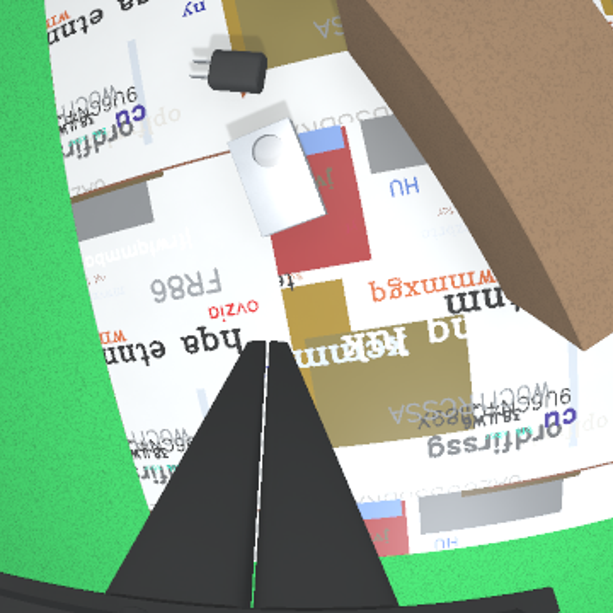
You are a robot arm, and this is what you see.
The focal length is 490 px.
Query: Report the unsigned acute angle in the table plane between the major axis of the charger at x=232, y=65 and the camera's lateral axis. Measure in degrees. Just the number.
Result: 10
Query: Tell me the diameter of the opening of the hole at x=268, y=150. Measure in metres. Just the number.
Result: 0.025
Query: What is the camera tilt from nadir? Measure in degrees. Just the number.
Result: 13
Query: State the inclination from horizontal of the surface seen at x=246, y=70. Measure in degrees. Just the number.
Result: 1
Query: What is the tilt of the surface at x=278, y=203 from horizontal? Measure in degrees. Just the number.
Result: 0
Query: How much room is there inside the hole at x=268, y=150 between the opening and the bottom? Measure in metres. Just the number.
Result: 0.007
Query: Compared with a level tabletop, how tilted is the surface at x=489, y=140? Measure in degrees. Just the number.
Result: 0
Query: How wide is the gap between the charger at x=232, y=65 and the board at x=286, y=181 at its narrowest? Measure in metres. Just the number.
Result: 0.028
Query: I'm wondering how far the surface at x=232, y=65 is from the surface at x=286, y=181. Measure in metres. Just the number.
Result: 0.097
